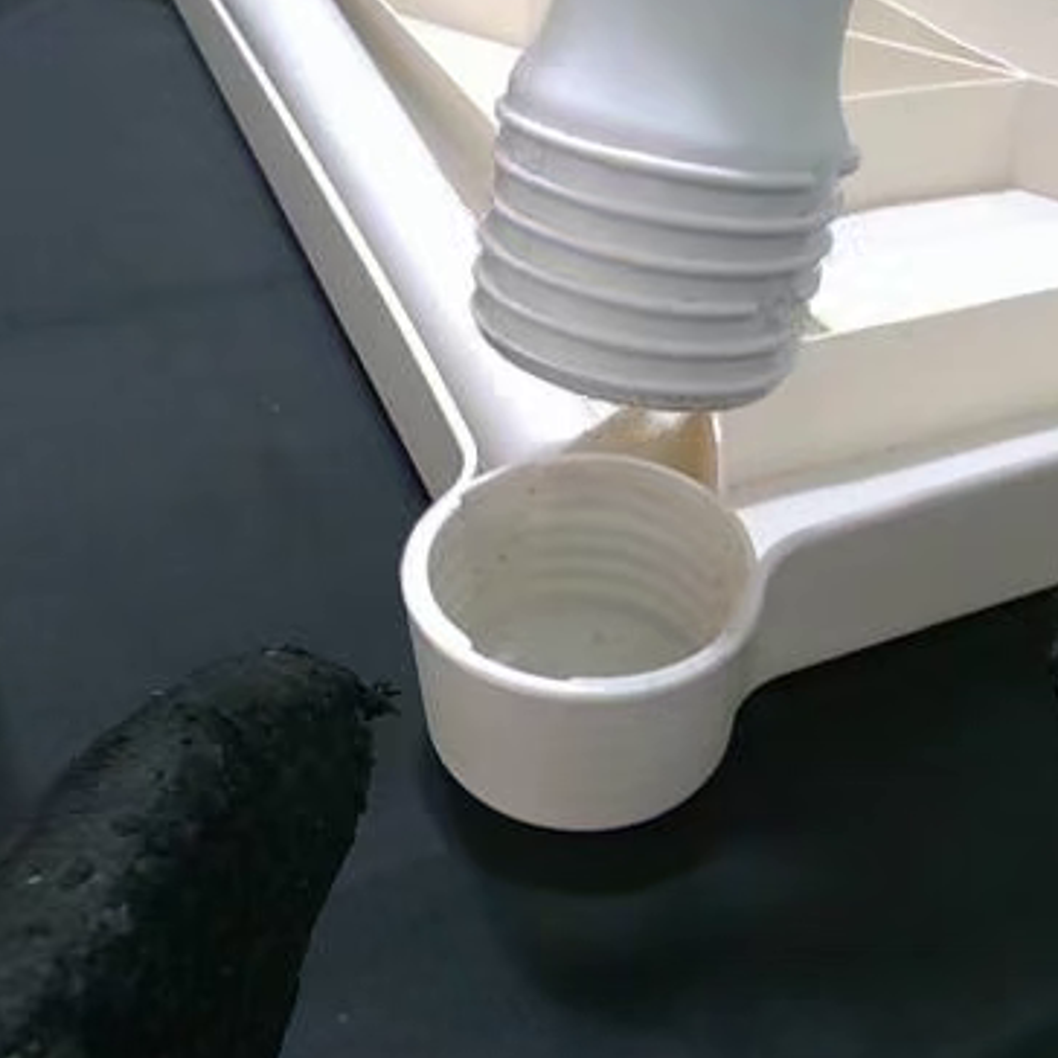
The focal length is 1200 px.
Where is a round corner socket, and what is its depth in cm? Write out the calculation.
Position in the image: (579, 588)
Edges: (557, 456), (626, 824)
Apparent span = √((626 − 557)² + (824 − 456)²) = 374 px
True span ≈ 6.0 cm
Depth = focal length × true span / apparent span = 1200 × 6.0 / 374 = 19.3 cm
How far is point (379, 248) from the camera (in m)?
0.265
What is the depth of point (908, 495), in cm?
19.2
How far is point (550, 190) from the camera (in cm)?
14.2
